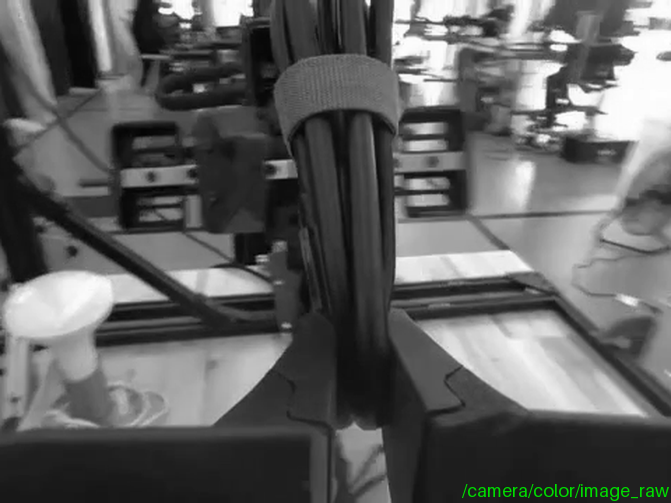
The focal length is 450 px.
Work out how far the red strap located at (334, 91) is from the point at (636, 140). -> 526.6 centimetres.
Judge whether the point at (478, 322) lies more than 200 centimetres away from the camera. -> No.
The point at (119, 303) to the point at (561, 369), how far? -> 61.3 centimetres.
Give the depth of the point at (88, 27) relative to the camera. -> 445.5 centimetres.
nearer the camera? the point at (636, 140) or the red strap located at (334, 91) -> The red strap located at (334, 91).
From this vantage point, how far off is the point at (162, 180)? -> 22.1 centimetres.
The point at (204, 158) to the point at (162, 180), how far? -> 3.0 centimetres.
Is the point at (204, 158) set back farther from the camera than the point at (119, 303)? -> No.
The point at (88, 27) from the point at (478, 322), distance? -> 523.5 centimetres.
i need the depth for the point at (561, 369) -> 60.4 centimetres.
